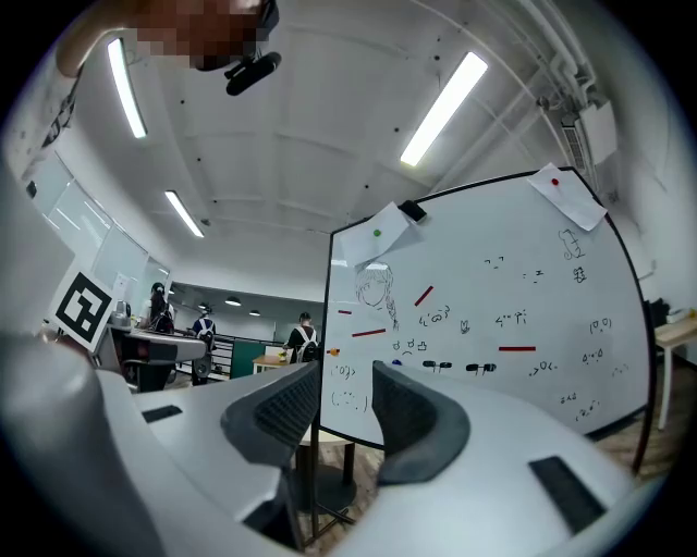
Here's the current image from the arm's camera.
please estimate depth for the spot at pixel (285, 385)
I need it in m. Format: JSON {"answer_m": 0.07}
please estimate depth for the spot at pixel (276, 316)
I need it in m. Format: JSON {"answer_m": 5.00}
please estimate depth for the spot at pixel (231, 330)
I need it in m. Format: JSON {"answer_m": 4.50}
please estimate depth for the spot at pixel (244, 214)
I need it in m. Format: JSON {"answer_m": 3.28}
please estimate depth for the spot at pixel (454, 217)
I need it in m. Format: JSON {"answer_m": 0.51}
